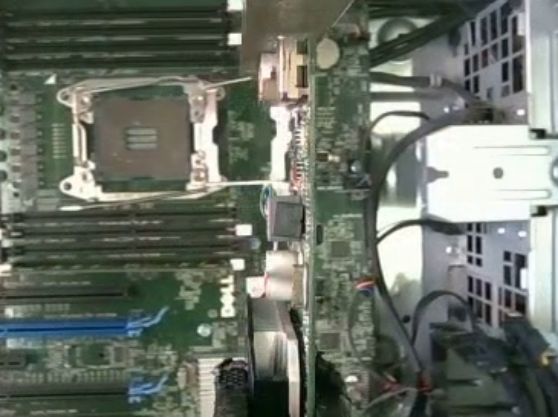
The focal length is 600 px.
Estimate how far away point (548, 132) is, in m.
0.303
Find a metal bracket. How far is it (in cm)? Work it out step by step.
Location: (486, 171)
Edges: (507, 126), (507, 220)
Span in the image = 220 - 126 = 94 px
Actual span: about 4.8 cm
Depth = focal length * actual span / span in the image = 600 * 4.8 / 94 = 30.6 cm
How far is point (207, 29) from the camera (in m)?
0.370
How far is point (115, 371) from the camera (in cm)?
37.7
